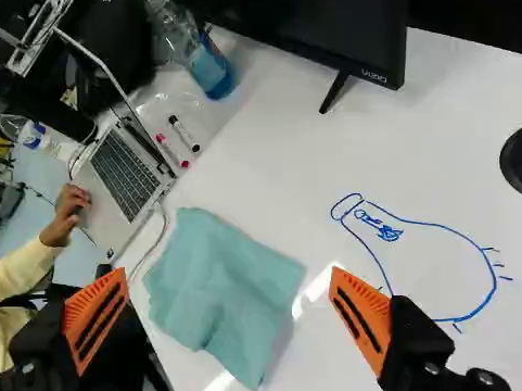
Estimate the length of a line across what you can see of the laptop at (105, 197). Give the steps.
Actual span ≈ 22.6 cm
Endpoints: (84, 225), (144, 148)
Apparent span = √((144 - 84)² + (225 - 148)²) = 98 px
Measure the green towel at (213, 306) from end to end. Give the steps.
Actual span ≈ 17.0 cm
Endpoints: (191, 347), (251, 240)
Apparent span = √((251 - 191)² + (347 - 240)²) = 123 px
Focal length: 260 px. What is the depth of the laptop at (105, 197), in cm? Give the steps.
Depth = focal length · actual span / apparent span = 260 · 22.6 / 98 = 60.0 cm
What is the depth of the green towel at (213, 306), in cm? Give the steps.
Depth = focal length · actual span / apparent span = 260 · 17.0 / 123 = 35.9 cm
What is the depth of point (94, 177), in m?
0.634
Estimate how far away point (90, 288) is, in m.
0.150
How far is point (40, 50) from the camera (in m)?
1.343
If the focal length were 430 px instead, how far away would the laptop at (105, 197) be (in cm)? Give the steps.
Depth = focal length · actual span / apparent span = 430 · 22.6 / 98 = 99.2 cm
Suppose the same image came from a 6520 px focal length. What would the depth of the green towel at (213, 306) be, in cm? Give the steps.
Depth = focal length · actual span / apparent span = 6520 · 17.0 / 123 = 901.1 cm
